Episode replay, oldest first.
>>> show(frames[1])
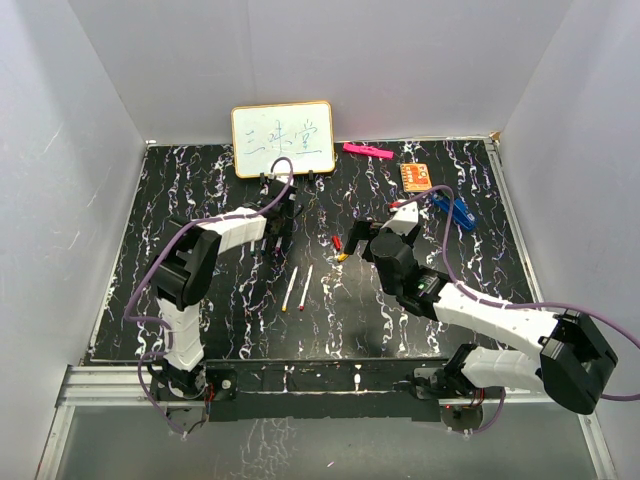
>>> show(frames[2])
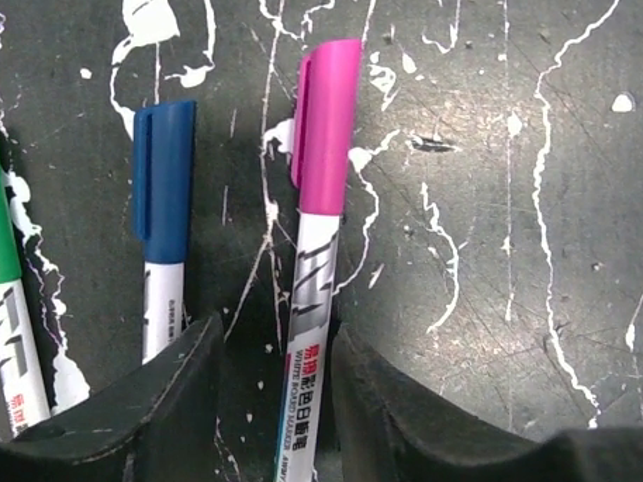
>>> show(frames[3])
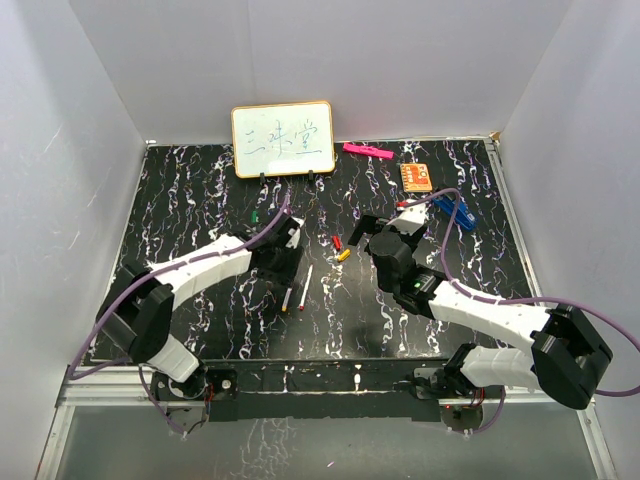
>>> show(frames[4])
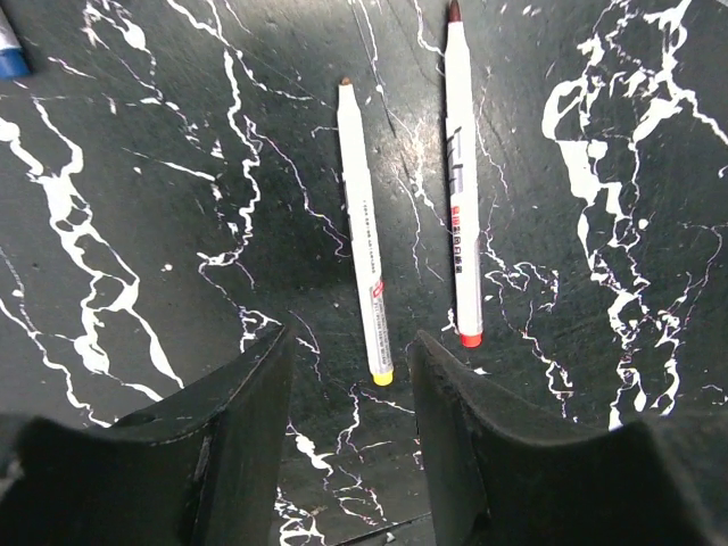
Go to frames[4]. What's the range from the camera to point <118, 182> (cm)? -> About 16.0 centimetres
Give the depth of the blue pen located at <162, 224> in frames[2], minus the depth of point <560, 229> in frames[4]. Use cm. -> -5.0 centimetres
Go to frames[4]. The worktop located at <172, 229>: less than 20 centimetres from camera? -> Yes
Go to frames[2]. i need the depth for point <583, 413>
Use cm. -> About 15.5 centimetres
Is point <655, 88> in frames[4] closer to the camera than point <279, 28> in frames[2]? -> No
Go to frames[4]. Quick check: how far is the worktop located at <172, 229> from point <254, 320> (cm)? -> About 5.1 centimetres
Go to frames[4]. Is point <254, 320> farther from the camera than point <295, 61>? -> Yes
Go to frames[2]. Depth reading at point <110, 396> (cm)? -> About 9.0 centimetres
